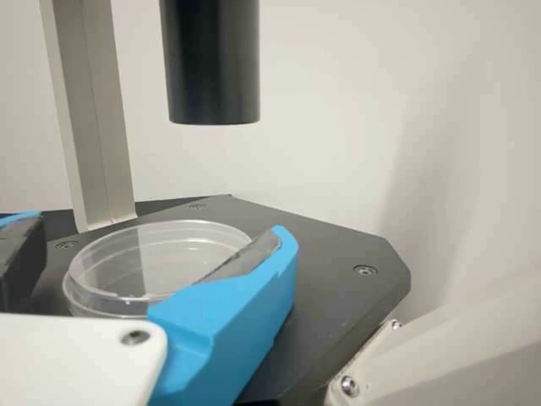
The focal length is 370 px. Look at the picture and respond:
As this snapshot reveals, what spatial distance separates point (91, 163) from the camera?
0.260m

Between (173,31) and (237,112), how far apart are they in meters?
0.044

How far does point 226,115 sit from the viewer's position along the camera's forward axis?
6.81 inches

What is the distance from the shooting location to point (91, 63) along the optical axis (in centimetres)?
25.0

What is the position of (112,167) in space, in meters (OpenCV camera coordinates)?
(-0.113, -0.027, 0.270)

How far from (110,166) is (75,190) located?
0.029 meters

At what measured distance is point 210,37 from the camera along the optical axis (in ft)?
0.530

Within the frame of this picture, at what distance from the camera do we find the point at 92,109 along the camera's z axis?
25.6 centimetres

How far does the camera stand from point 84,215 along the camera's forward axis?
0.262 m

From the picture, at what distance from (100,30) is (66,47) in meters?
0.026

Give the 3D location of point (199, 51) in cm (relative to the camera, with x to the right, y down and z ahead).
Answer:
(-3.0, -6.7, 16.4)

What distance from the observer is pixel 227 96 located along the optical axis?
0.171 metres

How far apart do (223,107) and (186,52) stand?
0.092ft

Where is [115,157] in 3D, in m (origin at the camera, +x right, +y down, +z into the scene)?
(-0.111, -0.034, 0.271)

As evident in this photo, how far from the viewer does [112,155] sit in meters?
0.269

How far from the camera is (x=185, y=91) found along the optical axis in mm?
171
